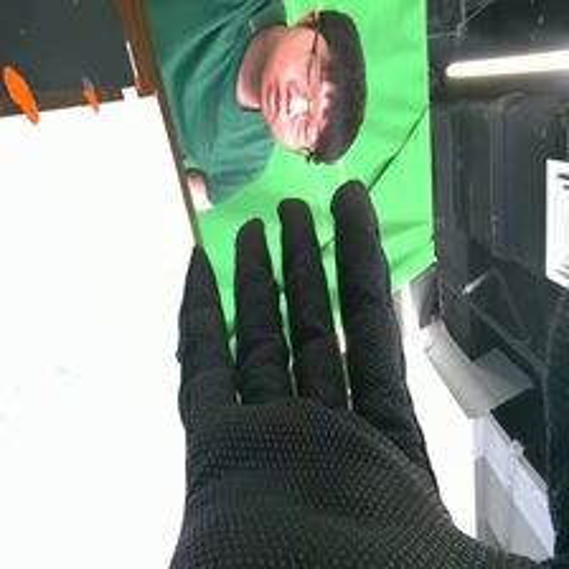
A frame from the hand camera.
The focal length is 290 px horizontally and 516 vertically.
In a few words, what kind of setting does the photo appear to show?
An indoor workspace with a green backdrop

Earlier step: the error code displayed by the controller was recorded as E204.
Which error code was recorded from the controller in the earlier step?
The recorded error code was E204.

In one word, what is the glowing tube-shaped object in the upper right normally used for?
Lighting

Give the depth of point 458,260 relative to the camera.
6.8 feet

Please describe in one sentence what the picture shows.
A hand in a black textured glove extends over the view, with a person in glasses and a green shirt in front of a bright green backdrop and a bright white surface to the left.

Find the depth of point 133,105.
1.1 feet

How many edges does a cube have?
A cube has twelve edges.

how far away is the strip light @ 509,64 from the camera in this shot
4.8 feet

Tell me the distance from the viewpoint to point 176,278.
1.2 feet

